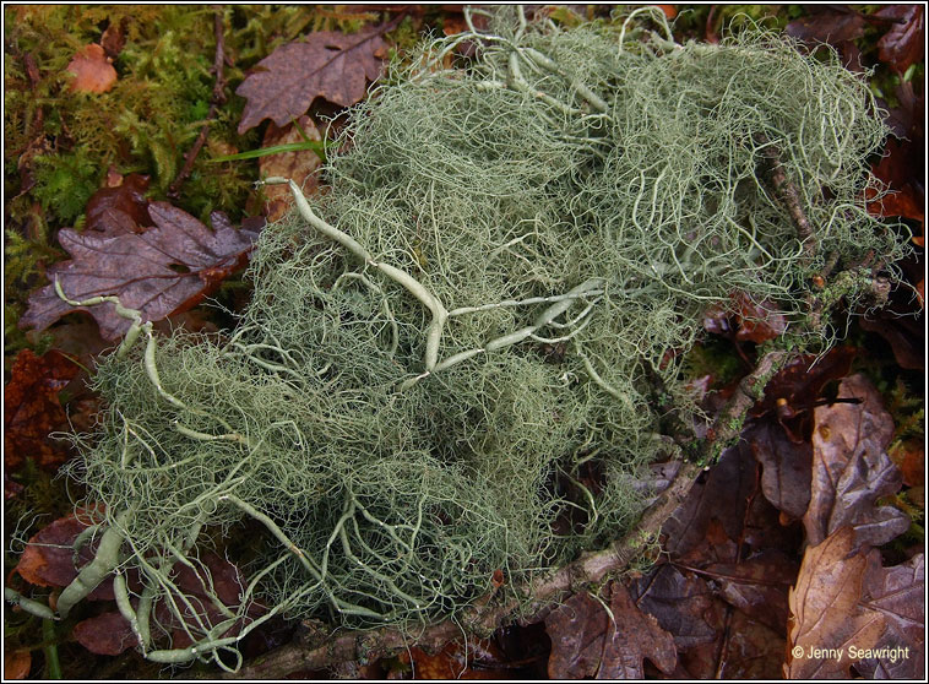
Question: Camera distance of the brown leaf at pixel (142, 269)? Tell me briefly.
Answer: Its depth is about 293mm.

Question: Which of these two is further from the camera: the bare twig at pixel (212, 106), the lichen clump? Tell me briefly.
Answer: Looks like the bare twig.

Question: How much length does the lichen clump have? Tell me briefly.
Answer: Maybe 251mm.

Question: How far does the bare twig at pixel (212, 106) extend at its longest? Tell me briefly.
Answer: Roughly 66mm at its longest.

